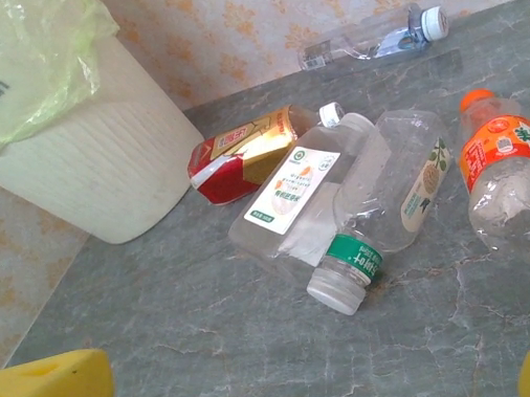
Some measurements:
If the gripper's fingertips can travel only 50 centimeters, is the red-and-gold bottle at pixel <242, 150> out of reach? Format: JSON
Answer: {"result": false}
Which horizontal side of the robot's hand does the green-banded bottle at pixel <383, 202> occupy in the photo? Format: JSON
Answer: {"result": "right"}
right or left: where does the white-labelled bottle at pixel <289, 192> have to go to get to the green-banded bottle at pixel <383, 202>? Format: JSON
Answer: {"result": "right"}
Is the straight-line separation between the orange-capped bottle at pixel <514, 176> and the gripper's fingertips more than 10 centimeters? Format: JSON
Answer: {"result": true}
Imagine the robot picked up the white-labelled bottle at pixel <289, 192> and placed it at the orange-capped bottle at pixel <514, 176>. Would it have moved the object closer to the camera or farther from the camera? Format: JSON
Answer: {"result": "closer"}
